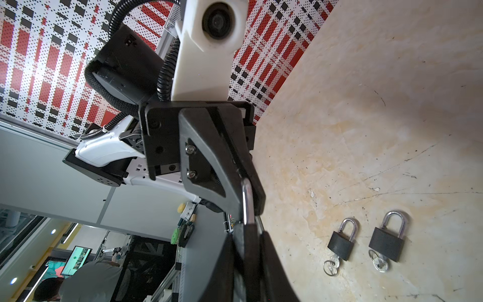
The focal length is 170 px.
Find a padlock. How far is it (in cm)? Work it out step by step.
Position in the image: (385, 243)
Edges: (382, 254), (398, 211)
Apparent span = √((398 - 382)² + (254 - 211)²) = 46 px
True span ≈ 5.9 cm
Depth = focal length · true span / apparent span = 170 · 5.9 / 46 = 21.8 cm
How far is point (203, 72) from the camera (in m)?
0.13
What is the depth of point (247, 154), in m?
0.11
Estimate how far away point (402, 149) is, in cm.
26.3
